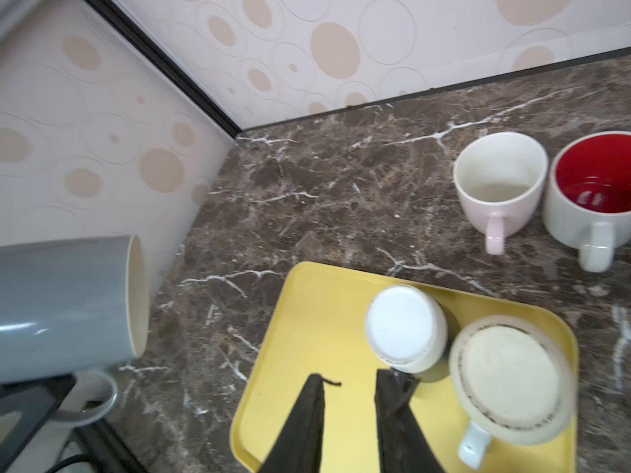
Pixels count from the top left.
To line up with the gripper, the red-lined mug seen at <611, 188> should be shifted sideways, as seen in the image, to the left.
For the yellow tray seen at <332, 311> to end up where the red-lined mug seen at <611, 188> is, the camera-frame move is 31 cm to the right, 15 cm up and 11 cm back.
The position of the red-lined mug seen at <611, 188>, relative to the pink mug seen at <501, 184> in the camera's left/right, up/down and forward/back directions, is 10 cm to the right, 1 cm down and 3 cm back.
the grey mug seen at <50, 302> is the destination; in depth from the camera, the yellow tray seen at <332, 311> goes closer
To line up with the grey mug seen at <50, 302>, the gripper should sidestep left.
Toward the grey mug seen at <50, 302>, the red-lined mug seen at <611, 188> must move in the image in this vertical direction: down.
